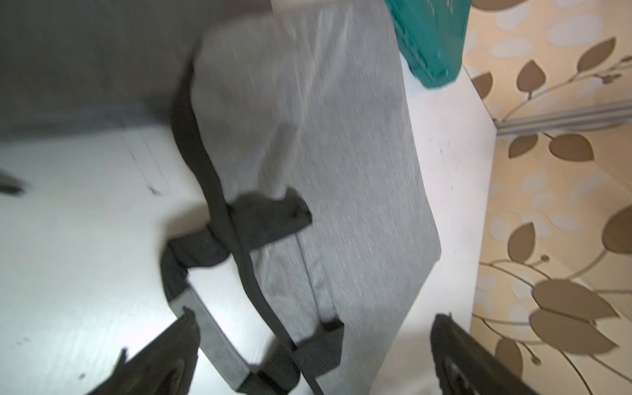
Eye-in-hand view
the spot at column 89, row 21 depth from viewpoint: 14 cm
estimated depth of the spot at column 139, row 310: 17 cm
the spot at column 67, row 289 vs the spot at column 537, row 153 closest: the spot at column 67, row 289
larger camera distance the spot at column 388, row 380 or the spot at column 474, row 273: the spot at column 474, row 273
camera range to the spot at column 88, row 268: 16 cm
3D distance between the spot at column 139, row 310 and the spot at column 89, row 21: 18 cm
